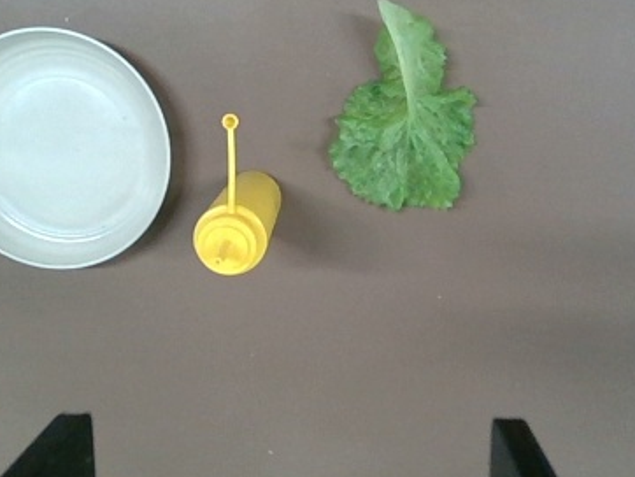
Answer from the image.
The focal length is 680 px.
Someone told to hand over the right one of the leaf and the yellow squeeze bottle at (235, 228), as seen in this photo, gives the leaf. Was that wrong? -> No
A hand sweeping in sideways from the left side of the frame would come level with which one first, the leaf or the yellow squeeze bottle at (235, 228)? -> The yellow squeeze bottle
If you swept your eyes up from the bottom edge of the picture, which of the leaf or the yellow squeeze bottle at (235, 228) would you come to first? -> The yellow squeeze bottle
